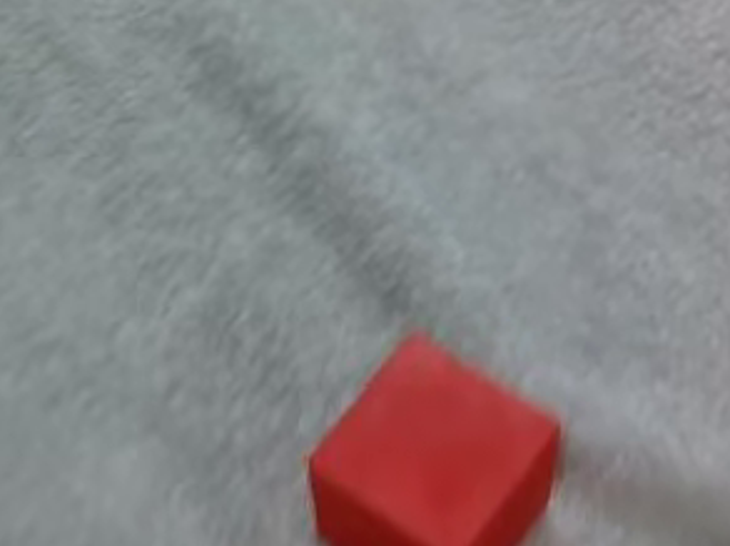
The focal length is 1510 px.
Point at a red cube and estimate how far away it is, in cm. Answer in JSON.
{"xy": [432, 477], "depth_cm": 31.2}
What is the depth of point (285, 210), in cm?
40.6
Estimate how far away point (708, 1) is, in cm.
42.0
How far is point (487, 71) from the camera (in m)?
0.420
